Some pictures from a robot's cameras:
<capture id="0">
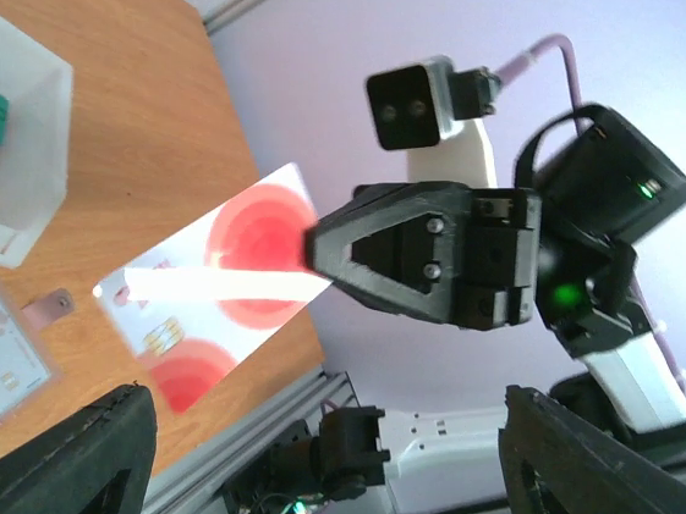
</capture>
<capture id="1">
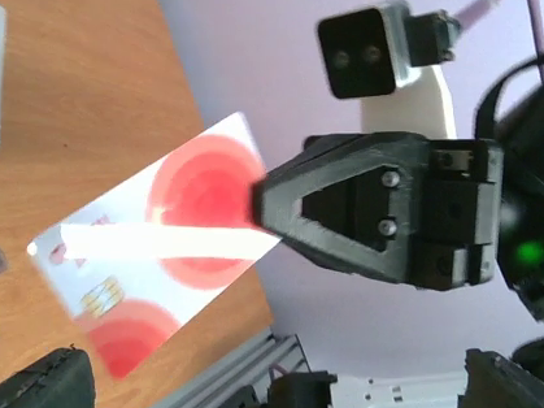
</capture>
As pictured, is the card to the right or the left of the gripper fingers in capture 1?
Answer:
left
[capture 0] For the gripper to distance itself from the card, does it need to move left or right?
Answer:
right
